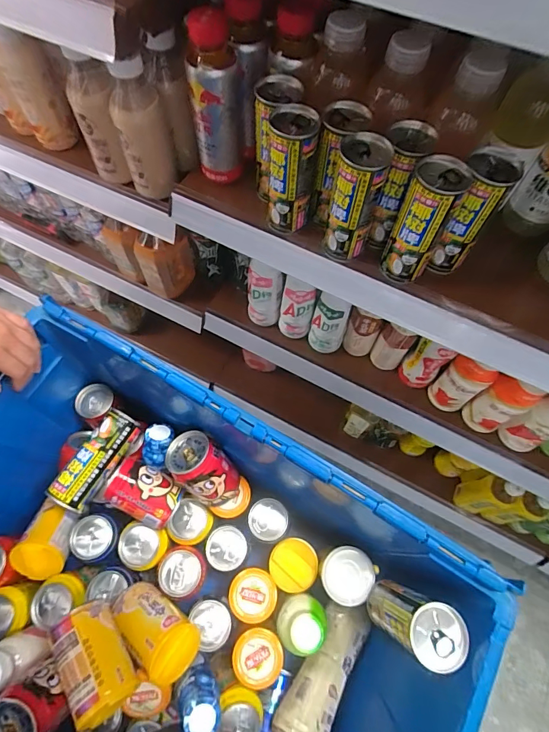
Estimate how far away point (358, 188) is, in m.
0.415
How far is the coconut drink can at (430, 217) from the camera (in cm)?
42.8
